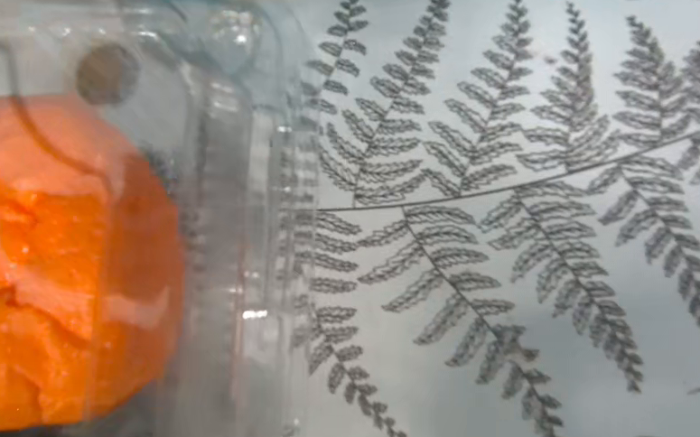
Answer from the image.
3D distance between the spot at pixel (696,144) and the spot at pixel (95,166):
121 millimeters
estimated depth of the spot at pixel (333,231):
143 millimeters
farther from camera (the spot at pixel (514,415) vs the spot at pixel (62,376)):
the spot at pixel (514,415)
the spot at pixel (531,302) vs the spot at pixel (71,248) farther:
the spot at pixel (531,302)
